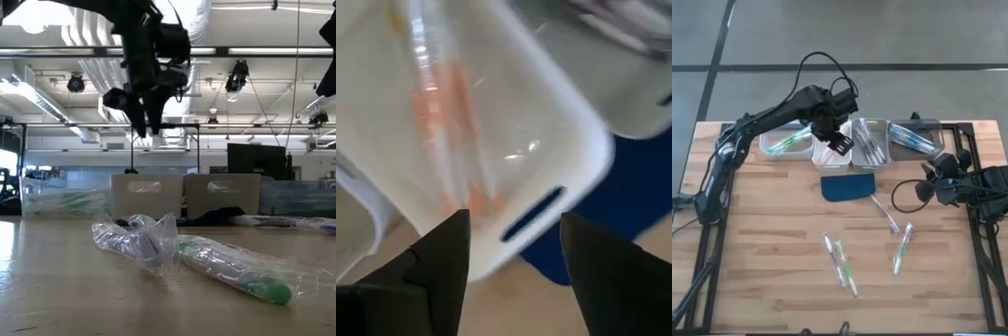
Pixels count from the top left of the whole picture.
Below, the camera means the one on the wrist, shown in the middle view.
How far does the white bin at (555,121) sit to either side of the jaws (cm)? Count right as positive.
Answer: 4.4
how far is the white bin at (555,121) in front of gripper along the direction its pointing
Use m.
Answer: 0.150
